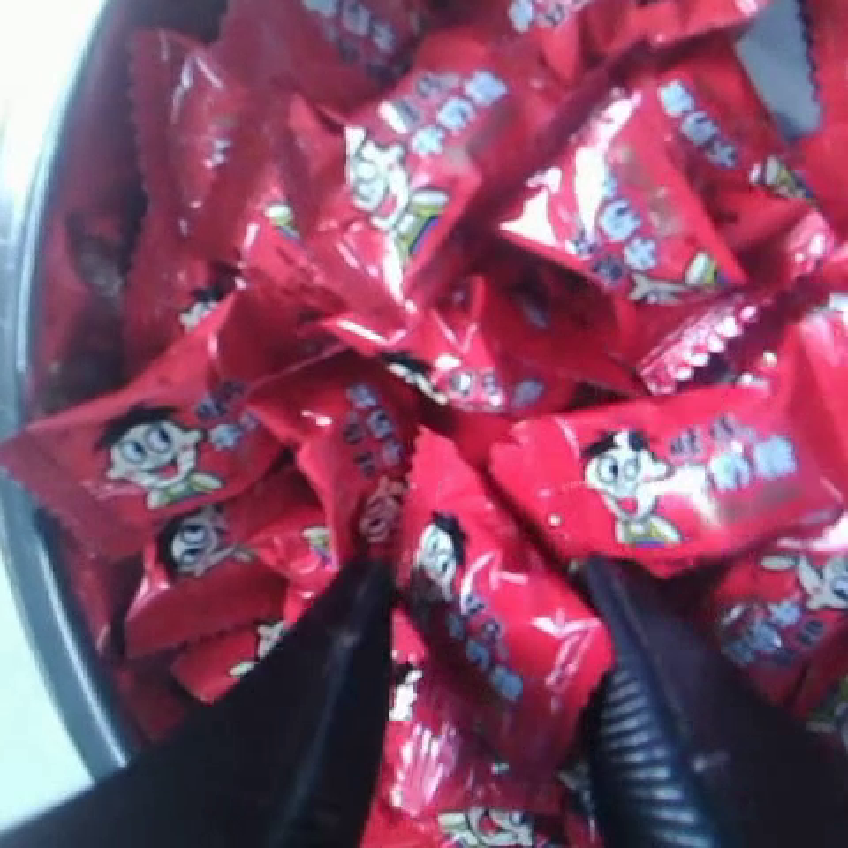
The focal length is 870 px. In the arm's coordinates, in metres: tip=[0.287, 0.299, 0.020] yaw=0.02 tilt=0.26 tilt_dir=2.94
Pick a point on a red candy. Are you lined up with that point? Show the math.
Red candy: at (500, 617)
Spot straight below the gripper: (488, 618)
Error right in the picture ~ 0.003 m
Error up in the picture ~ 0.003 m
Picture right, in the arm's axes = (cos(yaw), sin(yaw)) = (cos(0.02), sin(0.02)) = (1.000, 0.020)
Picture up, in the arm's axes = (-sin(yaw), cos(yaw)) = (-0.020, 1.000)
Move = error right * picture right + error up * picture up = 0.003 * (1.000, 0.020) + 0.003 * (-0.020, 1.000) = (0.003, 0.003) m
New position = tip + move = (0.287, 0.299) + (0.003, 0.003) = (0.290, 0.302) m
Distance to move = sqrt(0.003**2 + 0.003**2) = 0.004 m
Lined up (within 0.02 m)? 0.004 < 0.02, so yes
